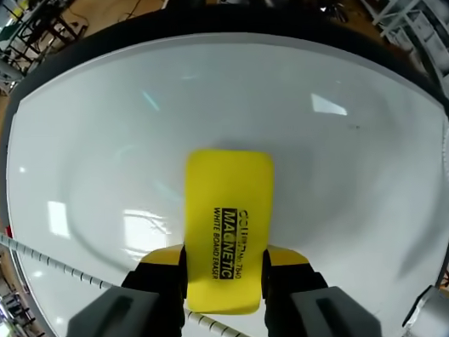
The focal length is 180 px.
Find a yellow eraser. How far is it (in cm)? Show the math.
Pixel: (229, 182)
Endpoints: (185, 231), (268, 232)
Apparent size = √((268 - 185)² + (232 - 231)²) = 83 px
Actual size ≈ 4.5 cm
Depth = focal length · actual size / apparent size = 180 · 4.5 / 83 = 9.8 cm
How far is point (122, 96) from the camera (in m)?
0.13
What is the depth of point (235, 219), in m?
0.09
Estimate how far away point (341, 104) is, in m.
0.13
